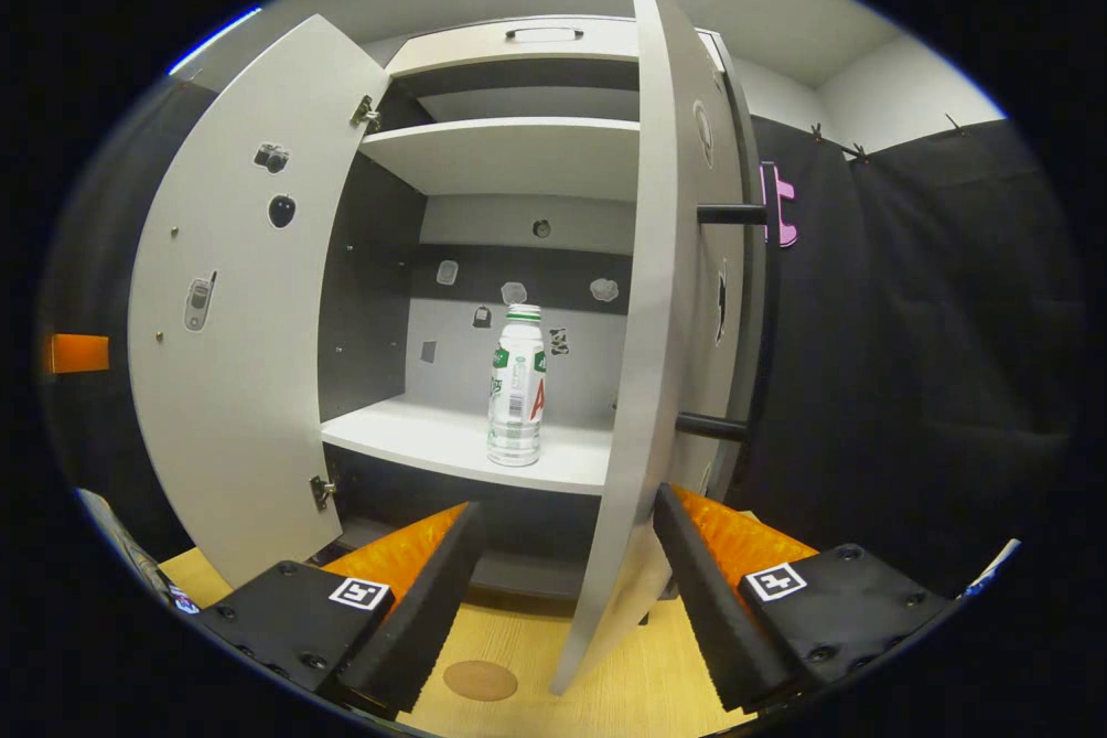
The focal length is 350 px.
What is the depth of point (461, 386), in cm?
69.3
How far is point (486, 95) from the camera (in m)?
0.460
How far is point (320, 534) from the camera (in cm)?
34.6
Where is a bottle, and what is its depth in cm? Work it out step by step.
Pixel: (519, 355)
Endpoints: (489, 383), (543, 386)
Apparent span = sqrt((543 - 489)^2 + (386 - 383)^2) = 54 px
Actual span: about 6.2 cm
Distance = focal length * actual span / apparent span = 350 * 6.2 / 54 = 40.2 cm
